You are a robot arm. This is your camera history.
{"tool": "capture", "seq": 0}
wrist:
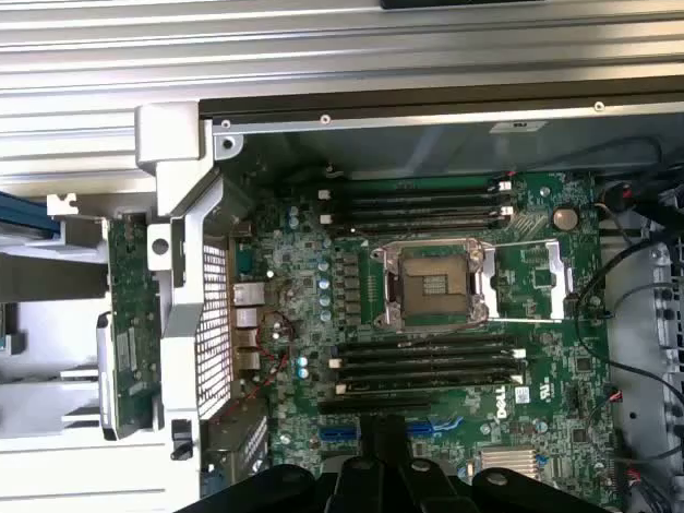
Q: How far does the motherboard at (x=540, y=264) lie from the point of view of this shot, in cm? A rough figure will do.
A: 36 cm
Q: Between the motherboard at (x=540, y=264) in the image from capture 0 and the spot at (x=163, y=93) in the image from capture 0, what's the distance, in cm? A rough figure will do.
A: 37 cm
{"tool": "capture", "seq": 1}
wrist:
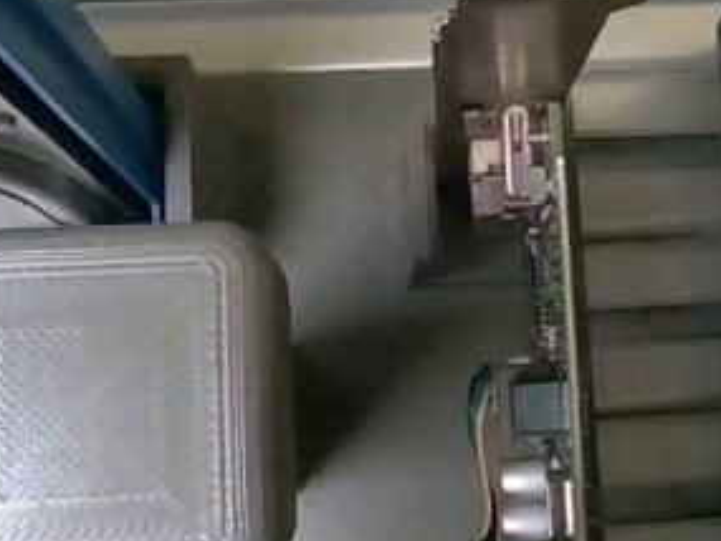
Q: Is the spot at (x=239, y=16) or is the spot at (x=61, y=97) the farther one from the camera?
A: The spot at (x=239, y=16)
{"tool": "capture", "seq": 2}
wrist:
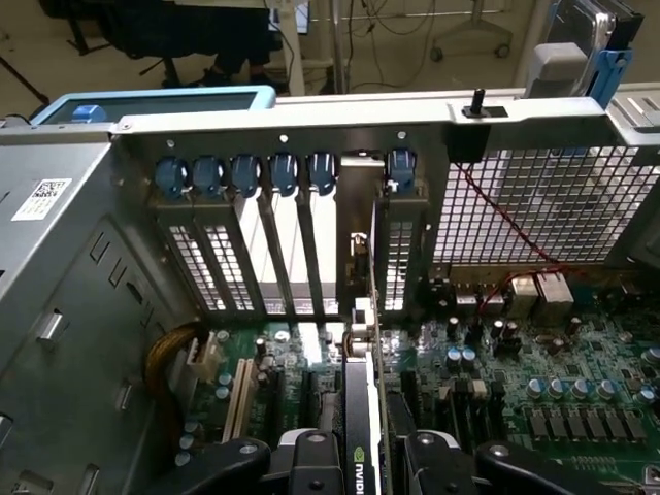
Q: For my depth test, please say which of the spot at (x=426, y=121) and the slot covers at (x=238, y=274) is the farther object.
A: The slot covers at (x=238, y=274)
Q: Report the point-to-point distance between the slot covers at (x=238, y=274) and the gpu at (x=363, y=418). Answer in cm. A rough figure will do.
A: 16 cm
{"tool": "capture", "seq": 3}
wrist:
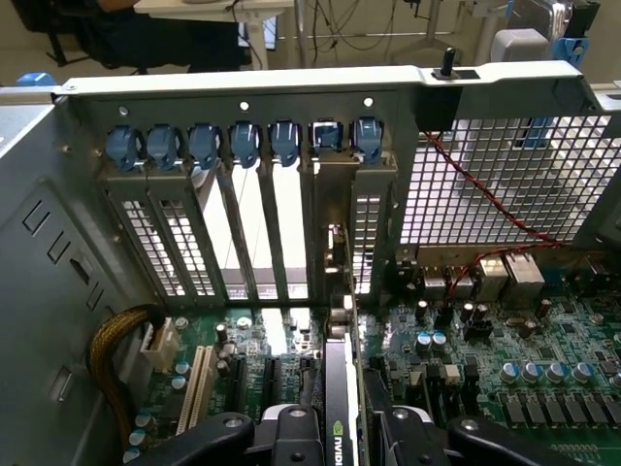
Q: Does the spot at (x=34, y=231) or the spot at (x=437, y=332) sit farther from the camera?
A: The spot at (x=437, y=332)
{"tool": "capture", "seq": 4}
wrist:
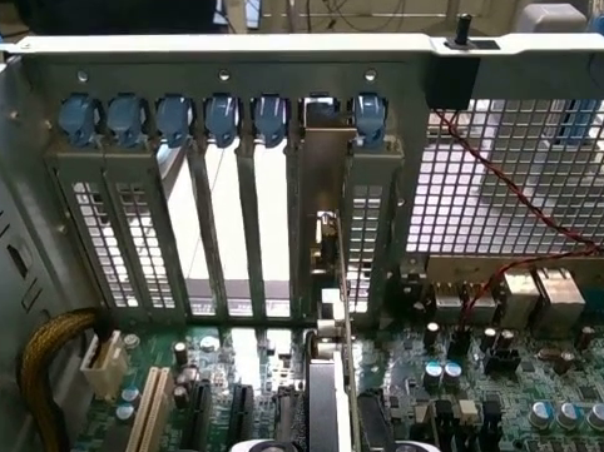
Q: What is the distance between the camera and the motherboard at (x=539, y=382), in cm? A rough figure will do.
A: 24 cm
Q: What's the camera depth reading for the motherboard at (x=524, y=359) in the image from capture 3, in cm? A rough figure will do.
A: 23 cm
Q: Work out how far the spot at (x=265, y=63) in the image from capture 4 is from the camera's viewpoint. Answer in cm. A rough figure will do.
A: 19 cm
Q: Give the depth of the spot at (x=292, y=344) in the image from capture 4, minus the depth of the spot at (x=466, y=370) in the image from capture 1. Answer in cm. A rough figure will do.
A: 4 cm
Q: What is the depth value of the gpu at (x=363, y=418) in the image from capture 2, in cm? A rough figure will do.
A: 11 cm
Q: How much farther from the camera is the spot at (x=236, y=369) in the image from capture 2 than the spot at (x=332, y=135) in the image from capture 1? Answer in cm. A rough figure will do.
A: 4 cm
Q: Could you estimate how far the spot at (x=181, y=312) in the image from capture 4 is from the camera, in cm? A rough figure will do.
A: 27 cm
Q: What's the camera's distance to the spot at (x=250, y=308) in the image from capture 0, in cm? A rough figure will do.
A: 33 cm
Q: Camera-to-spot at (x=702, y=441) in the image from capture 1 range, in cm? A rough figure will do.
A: 22 cm
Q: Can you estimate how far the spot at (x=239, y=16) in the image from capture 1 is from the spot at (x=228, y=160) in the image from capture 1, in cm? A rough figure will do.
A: 4 cm
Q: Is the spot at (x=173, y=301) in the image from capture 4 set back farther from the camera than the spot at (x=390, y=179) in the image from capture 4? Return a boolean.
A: True
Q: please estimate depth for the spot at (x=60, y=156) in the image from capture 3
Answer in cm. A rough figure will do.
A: 17 cm
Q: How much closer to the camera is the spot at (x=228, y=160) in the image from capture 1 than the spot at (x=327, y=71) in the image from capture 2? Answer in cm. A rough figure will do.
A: 243 cm
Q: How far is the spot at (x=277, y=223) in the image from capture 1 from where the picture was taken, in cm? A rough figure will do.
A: 22 cm
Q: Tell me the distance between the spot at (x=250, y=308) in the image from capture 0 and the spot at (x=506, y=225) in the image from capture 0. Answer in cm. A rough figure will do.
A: 22 cm
